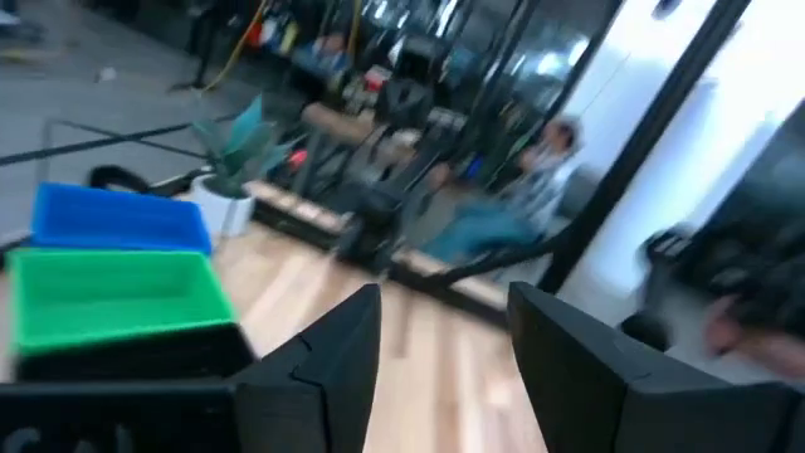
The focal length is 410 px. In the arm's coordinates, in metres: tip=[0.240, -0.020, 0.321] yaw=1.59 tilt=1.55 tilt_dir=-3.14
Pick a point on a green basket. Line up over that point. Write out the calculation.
Green basket: pixel (93, 297)
Going straight down, the gripper lands: below the picture
Gap right in the picture: about -0.225 m
Gap up in the picture: about 0.254 m
Picture right, in the arm's axes = (cos(yaw), sin(yaw)) = (cos(1.59), sin(1.59)) = (-0.019, 1.000)
Picture up, in the arm's axes = (-sin(yaw), cos(yaw)) = (-1.000, -0.019)
Move = gap right * picture right + gap up * picture up = -0.225 * (-0.019, 1.000) + 0.254 * (-1.000, -0.019) = (-0.250, -0.230) m
Target = tip + move = (0.240, -0.020) + (-0.250, -0.230) = (-0.010, -0.250) m
Distance to move = sqrt((-0.250)^2 + (-0.230)^2) = 0.340 m
Lined up already (within 0.02 m)? 0.340 >= 0.02, so no
